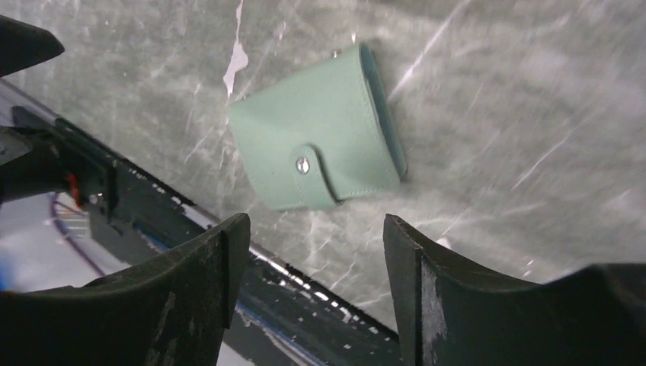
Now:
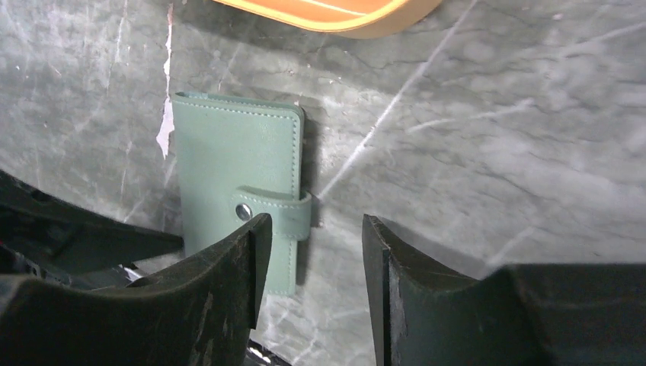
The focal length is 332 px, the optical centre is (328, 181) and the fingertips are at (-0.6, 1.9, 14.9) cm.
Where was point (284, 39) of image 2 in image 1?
out of view
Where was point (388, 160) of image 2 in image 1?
[434, 83]
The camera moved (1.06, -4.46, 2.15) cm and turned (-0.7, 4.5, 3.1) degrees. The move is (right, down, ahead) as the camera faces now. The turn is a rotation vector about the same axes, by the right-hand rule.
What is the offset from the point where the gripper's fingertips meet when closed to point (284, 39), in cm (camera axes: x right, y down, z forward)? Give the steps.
Match in image 1: out of view, so can't triangulate
Estimated depth ≈ 15.2 cm
Right of the camera = (x − centre x) × depth ÷ focal length = (284 − 328) × 15.2 ÷ 332 = -2.0 cm
Down from the camera = (y − centre y) × depth ÷ focal length = (39 − 181) × 15.2 ÷ 332 = -6.5 cm
Offset = (right, down, depth) − fingertips = (-2.0, -6.5, 15.2) − (-0.6, 1.9, 14.9) = (-1.4, -8.4, 0.3) cm
Is that point where the fingertips would close? no
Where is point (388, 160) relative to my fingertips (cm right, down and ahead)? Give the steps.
Match in image 1: (434, 83)
Lens distortion: small
Without the rotation = (434, 83) rotated by (0.7, -4.5, -3.1) degrees = (401, 76)
Parallax in y = 76 − 160 = -84 px
Pixels from centre = 76 − 181 = -105 px
Depth = (focal length × move down − pixels from centre × move ahead) ÷ parallax = (332 × (-4.46) − (-105) × 2.15) ÷ (-84) = (-1480.72 − (-225.75)) ÷ (-84) = -1254.97 ÷ (-84) = 14.9 cm
Right of the camera = (x − centre x) × depth ÷ focal length = (388 − 328) × 14.9 ÷ 332 = 2.7 cm
Down from the camera = (y − centre y) × depth ÷ focal length = (160 − 181) × 14.9 ÷ 332 = -0.9 cm
Offset = (right, down, depth) − fingertips = (2.7, -0.9, 14.9) − (-0.6, 1.9, 14.9) = (3.3, -2.8, 0.0) cm
Is that point where the fingertips would close? no
